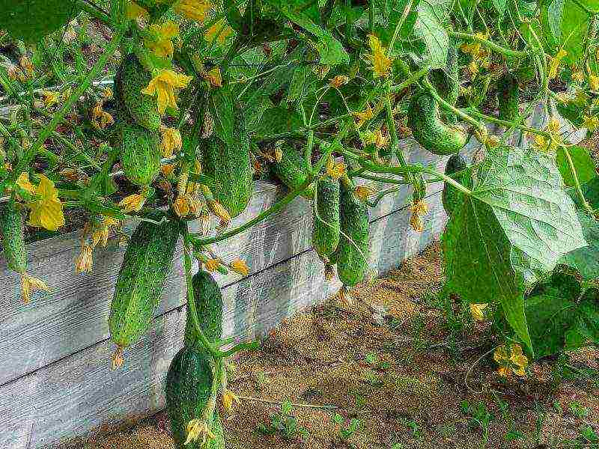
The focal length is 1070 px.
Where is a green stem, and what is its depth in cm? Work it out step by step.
Pixel: (69, 104)
Edges: (10, 179), (123, 29)
Span in pixels = sqrt((123 - 10)^2 + (179 - 29)^2) = 188 px
Actual span ≈ 14.2 cm
Distance from the camera = focal length * actual span / span in pixels = 1070 * 14.2 / 188 = 80.8 cm
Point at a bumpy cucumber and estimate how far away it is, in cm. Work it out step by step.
Pixel: (141, 280)
Edges: (119, 346), (161, 217)
Span in pixels = sqrt((161 - 119)^2 + (346 - 217)^2) = 136 px
Actual span ≈ 13.1 cm
Distance from the camera = focal length * actual span / span in pixels = 1070 * 13.1 / 136 = 103.1 cm
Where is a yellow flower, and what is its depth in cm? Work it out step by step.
Pixel: (46, 206)
Edges: (43, 175), (48, 229)
Span in pixels = sqrt((48 - 43)^2 + (229 - 175)^2) = 54 px
Actual span ≈ 4.3 cm
Distance from the camera = focal length * actual span / span in pixels = 1070 * 4.3 / 54 = 85.2 cm
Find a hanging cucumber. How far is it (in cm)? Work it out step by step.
Pixel: (433, 126)
Edges: (410, 99), (454, 152)
Span in pixels = sqrt((454 - 410)^2 + (152 - 99)^2) = 69 px
Actual span ≈ 7.6 cm
Distance from the camera = focal length * actual span / span in pixels = 1070 * 7.6 / 69 = 117.9 cm
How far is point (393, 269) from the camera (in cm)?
162.2
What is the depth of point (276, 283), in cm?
137.9
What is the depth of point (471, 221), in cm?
95.8
